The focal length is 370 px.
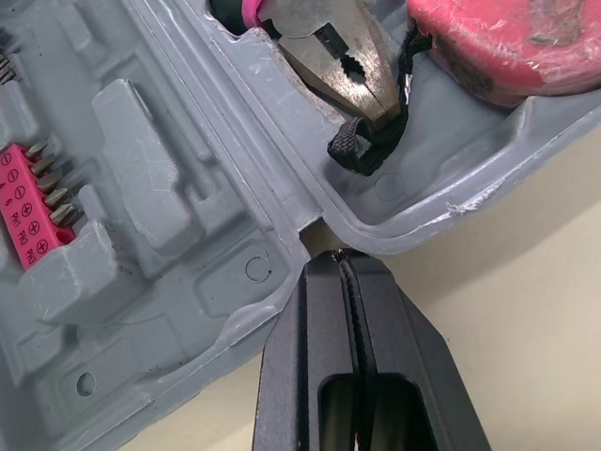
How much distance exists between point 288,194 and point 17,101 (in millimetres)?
118

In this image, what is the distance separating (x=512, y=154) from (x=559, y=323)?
0.046 m

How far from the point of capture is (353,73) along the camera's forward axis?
0.355 ft

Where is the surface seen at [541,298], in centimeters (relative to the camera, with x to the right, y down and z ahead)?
(6.3, 1.9, 9.8)

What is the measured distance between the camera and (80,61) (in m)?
0.146

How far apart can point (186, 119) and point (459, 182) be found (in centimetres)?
8.6

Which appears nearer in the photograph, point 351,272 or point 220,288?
point 351,272

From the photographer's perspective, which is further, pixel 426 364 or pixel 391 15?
pixel 391 15

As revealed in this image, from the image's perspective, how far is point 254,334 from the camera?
0.316 ft

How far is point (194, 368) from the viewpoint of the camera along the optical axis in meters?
0.101

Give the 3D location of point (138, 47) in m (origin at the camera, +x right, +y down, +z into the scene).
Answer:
(-0.061, -0.066, 0.135)

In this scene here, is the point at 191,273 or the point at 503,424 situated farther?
the point at 191,273

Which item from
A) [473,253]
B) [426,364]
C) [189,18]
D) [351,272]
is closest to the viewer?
[426,364]

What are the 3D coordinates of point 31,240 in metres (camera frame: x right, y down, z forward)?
(-0.092, 0.004, 0.124)

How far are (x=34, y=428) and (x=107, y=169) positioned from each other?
88 mm

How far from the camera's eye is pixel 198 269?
4.54 inches

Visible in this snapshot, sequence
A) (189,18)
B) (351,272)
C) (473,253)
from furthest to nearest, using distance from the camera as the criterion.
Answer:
(189,18)
(473,253)
(351,272)

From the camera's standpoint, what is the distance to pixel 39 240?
123 mm

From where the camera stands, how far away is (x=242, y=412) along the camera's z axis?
110mm

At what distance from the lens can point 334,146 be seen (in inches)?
3.50

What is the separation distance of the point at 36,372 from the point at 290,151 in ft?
0.374

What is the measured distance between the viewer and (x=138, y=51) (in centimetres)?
13.5

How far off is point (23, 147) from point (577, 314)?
7.37 inches
